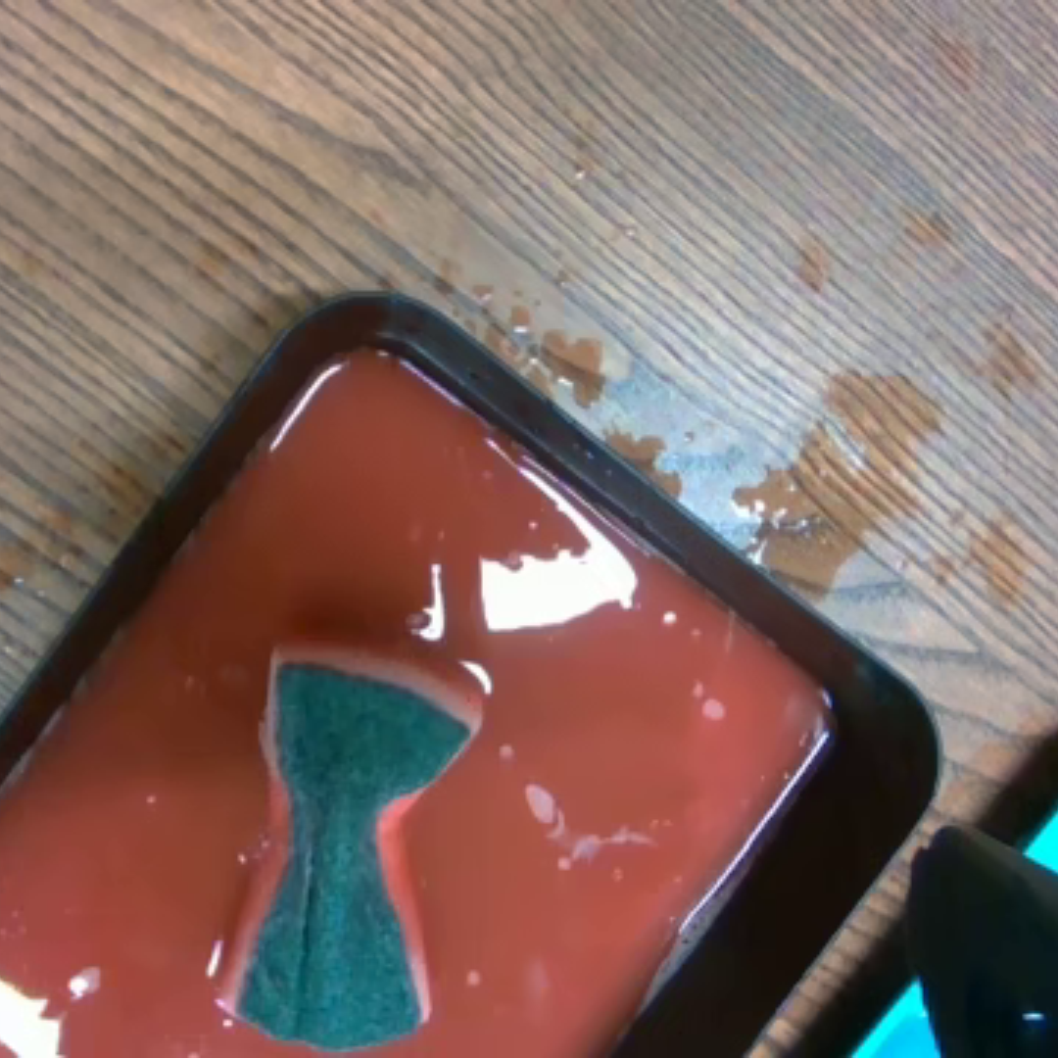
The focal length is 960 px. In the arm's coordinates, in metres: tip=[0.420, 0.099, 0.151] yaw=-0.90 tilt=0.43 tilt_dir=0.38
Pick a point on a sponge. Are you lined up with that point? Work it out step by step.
Sponge: pixel (371, 721)
Going straight down, the gripper lands at: (367, 631)
Error right in the image ≈ 0.000 m
Error up in the image ≈ -0.016 m
Image right, in the arm's axes = (cos(yaw), sin(yaw)) = (cos(-0.90), sin(-0.90)) = (0.622, -0.783)
Image up, in the arm's axes = (-sin(yaw), cos(yaw)) = (0.783, 0.622)
Move = error right × image right + error up × image up = 0.000 × (0.622, -0.783) + (-0.016) × (0.783, 0.622) = (-0.013, -0.010) m
Goal = tip + move = (0.420, 0.099) + (-0.013, -0.010) = (0.407, 0.089) m
Distance to move = √((-0.013)² + (-0.010)²) = 0.016 m
Lined up (within 0.02 m)? 0.016 < 0.02, so yes
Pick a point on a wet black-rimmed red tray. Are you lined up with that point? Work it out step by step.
Wet black-rimmed red tray: pixel (841, 827)
Going straight down, the gripper lands at: (367, 631)
Error right in the image ≈ 0.125 m
Error up in the image ≈ -0.050 m
Image right, in the arm's axes = (cos(yaw), sin(yaw)) = (cos(-0.90), sin(-0.90)) = (0.622, -0.783)
Image up, in the arm's axes = (-sin(yaw), cos(yaw)) = (0.783, 0.622)
Move = error right × image right + error up × image up = 0.125 × (0.622, -0.783) + (-0.050) × (0.783, 0.622) = (0.039, -0.129) m
Goal = tip + move = (0.420, 0.099) + (0.039, -0.129) = (0.459, -0.030) m
Distance to move = √(0.039² + (-0.129)²) = 0.135 m
Lined up (within 0.02 m)? 0.135 ≥ 0.02, so no
